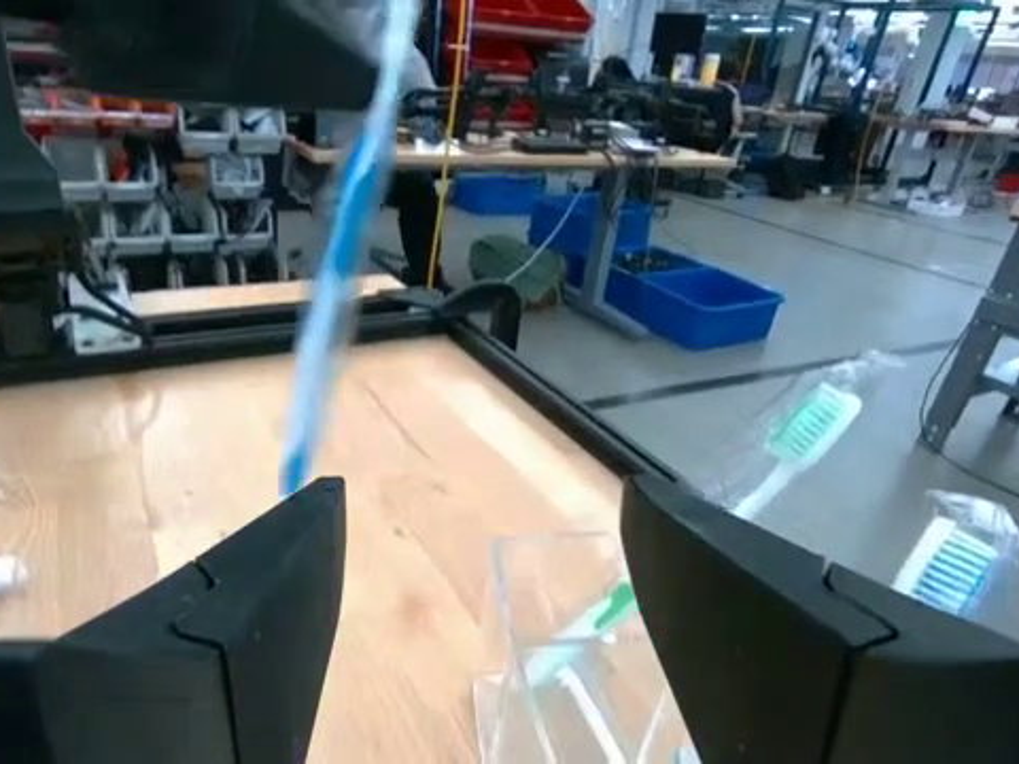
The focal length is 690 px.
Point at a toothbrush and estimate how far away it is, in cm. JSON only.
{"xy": [818, 423], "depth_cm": 21.5}
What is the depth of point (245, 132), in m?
1.980
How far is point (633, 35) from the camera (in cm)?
483.9
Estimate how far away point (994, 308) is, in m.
2.071
